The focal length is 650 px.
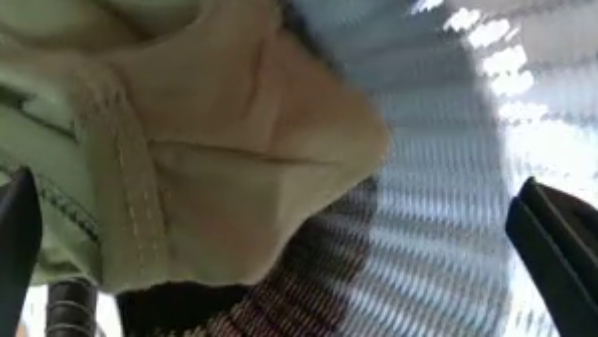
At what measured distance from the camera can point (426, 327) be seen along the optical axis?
20.74 inches

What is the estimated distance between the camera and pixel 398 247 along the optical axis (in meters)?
0.556

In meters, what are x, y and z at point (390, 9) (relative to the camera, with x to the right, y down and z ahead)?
(0.061, -0.109, 0.474)

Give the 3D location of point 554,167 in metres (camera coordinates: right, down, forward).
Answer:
(0.156, 0.001, 0.422)

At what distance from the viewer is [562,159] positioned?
41.7 cm

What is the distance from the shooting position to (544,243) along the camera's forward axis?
16.2cm

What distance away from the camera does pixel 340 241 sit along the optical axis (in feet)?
1.977

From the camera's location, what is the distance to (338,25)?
20.55 inches

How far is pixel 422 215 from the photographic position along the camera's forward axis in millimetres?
530

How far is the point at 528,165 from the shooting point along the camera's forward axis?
0.440 metres

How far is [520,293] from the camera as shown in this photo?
1.516 feet
